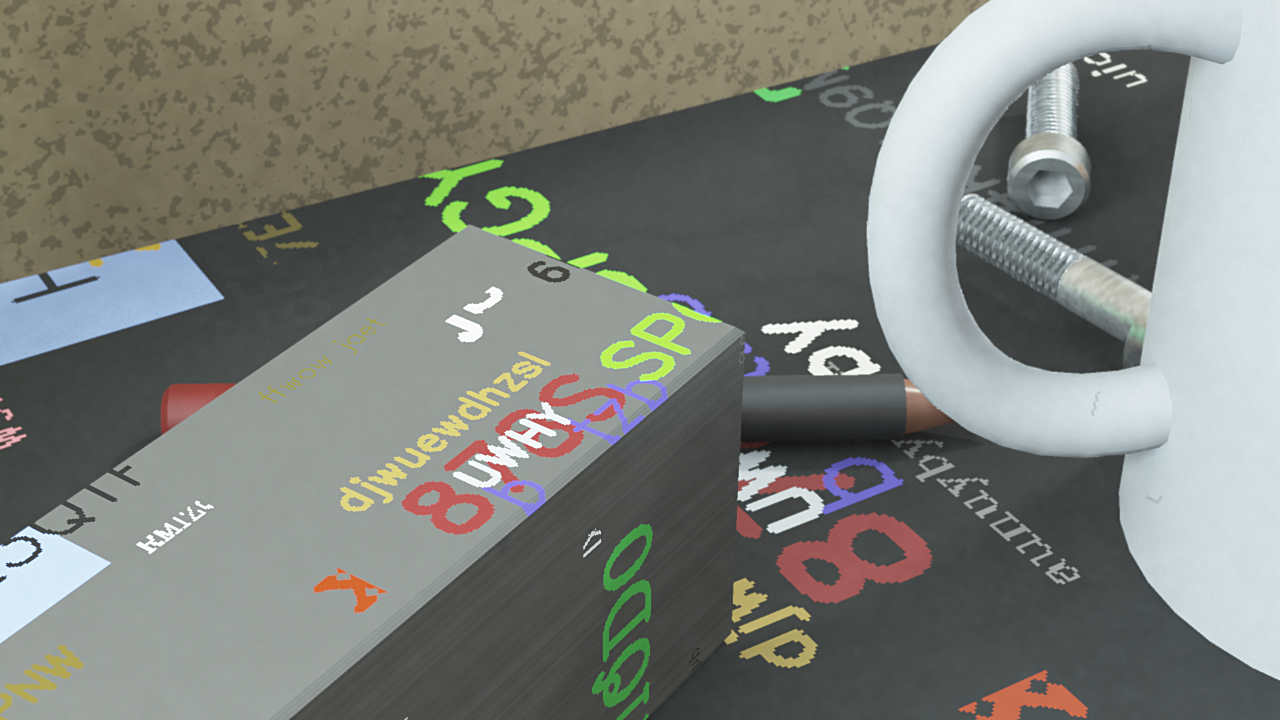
<question>Where along the depth axis is the bolt at (1050, 152), counting from the camera?</question>
<answer>34.6 cm.</answer>
<question>What's the straight distance from the spot at (420, 627) over to the bolt at (1050, 152)?</question>
<answer>16.6 cm.</answer>
<question>Compare the depth of the spot at (420, 627) and the spot at (795, 223); which is closer to the camera?</question>
<answer>The spot at (420, 627).</answer>
